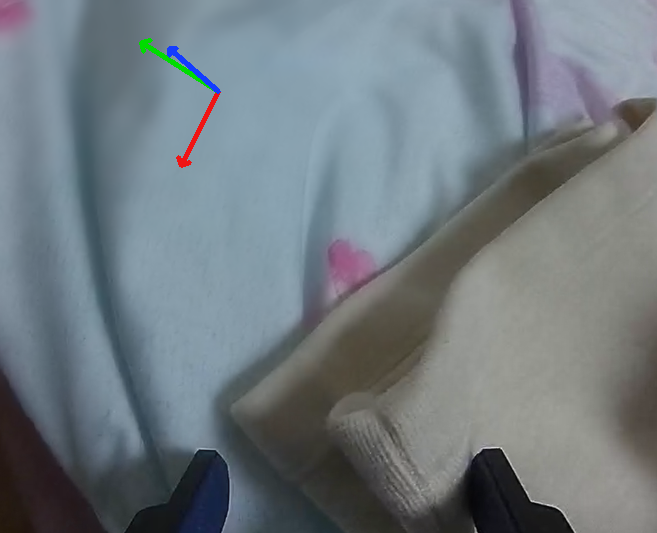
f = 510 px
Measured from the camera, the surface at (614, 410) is 152 millimeters away.
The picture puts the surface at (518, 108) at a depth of 216 millimeters.
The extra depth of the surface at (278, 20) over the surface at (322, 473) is 48 millimeters.
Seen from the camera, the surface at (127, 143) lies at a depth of 138 millimeters.
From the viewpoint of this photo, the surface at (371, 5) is 204 millimeters away.
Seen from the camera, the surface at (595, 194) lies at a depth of 154 millimeters.
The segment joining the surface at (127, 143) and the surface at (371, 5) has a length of 127 millimeters.
